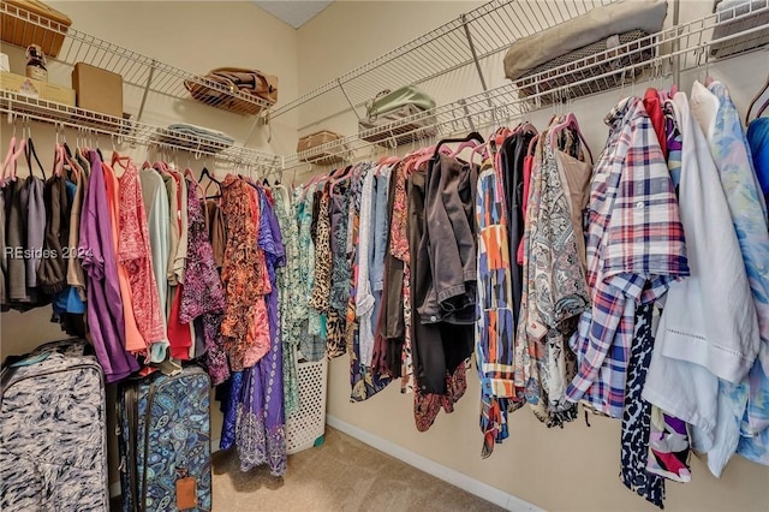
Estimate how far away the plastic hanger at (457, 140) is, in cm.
119.9
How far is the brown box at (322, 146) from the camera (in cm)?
200.4
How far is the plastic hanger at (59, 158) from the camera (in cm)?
129.1
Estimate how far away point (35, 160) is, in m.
1.355
